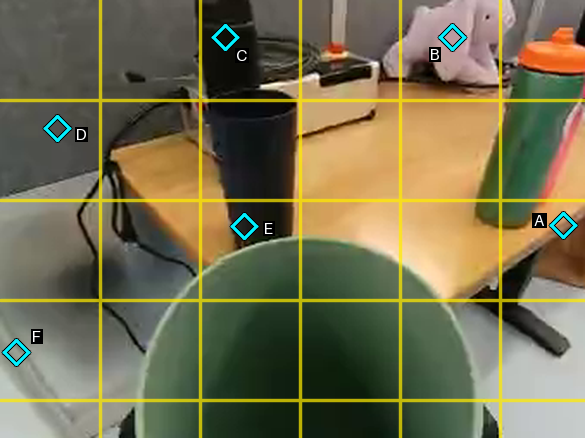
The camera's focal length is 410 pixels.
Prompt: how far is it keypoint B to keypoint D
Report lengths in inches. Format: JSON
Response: {"value_in": 31}

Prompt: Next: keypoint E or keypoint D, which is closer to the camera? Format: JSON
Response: {"value": "keypoint E"}

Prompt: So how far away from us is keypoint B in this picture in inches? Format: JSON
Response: {"value_in": 37}

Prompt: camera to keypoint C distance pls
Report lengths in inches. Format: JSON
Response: {"value_in": 21}

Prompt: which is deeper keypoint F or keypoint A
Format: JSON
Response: {"value": "keypoint F"}

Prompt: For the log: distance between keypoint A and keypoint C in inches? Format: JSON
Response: {"value_in": 19}

